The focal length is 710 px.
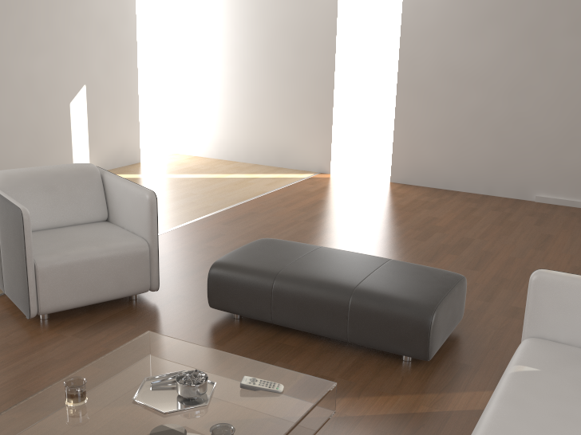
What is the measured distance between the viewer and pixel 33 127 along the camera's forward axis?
6.75 m

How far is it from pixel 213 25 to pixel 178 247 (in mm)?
3854

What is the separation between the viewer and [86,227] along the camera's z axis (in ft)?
14.1

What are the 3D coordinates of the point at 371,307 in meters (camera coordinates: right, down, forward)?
(0.39, 0.44, 3.45)

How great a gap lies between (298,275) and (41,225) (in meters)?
1.63

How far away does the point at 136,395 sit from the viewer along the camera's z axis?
8.28 ft

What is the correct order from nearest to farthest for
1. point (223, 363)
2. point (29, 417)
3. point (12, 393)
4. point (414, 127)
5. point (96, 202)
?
point (29, 417) < point (223, 363) < point (12, 393) < point (96, 202) < point (414, 127)

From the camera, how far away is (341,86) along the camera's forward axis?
307 inches

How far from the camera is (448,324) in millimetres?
3577

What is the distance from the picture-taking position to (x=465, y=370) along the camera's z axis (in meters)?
3.44

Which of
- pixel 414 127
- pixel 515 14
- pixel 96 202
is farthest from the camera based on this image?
pixel 414 127

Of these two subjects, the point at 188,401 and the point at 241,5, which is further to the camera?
the point at 241,5

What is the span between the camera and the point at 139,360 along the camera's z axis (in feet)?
9.18

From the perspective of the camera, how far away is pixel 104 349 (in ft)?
11.6

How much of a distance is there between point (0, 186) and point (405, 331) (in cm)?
246

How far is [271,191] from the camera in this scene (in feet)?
22.9

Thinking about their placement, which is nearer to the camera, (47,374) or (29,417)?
(29,417)

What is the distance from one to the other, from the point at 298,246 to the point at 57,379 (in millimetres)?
1547

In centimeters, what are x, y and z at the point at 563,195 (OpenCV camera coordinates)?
(261, -21, 676)

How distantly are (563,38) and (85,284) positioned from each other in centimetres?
487

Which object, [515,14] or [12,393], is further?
[515,14]

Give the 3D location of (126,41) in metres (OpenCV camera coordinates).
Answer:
(-1.78, -1.92, 7.71)

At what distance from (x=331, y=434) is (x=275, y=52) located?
5.70m
